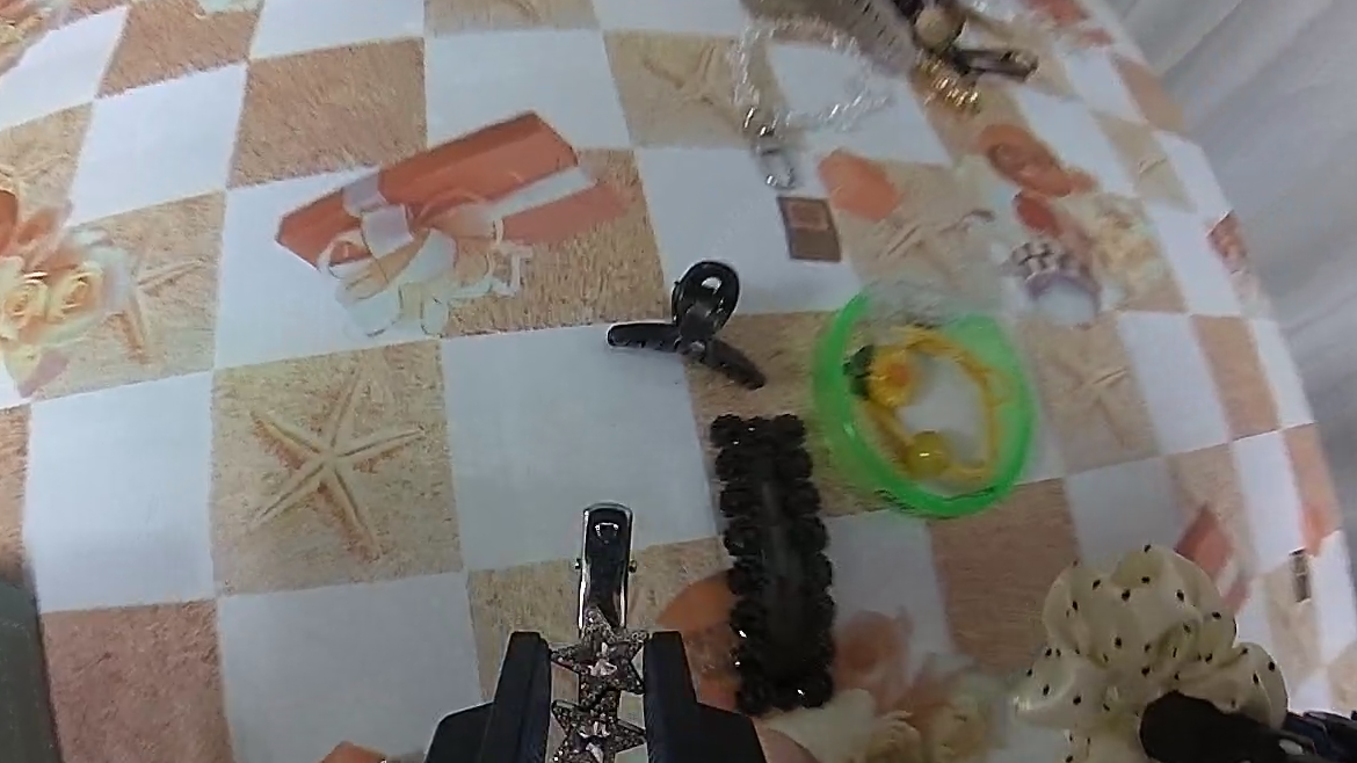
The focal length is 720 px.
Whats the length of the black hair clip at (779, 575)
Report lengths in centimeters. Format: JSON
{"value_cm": 7.8}
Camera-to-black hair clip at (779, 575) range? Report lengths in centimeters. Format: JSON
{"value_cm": 17.8}
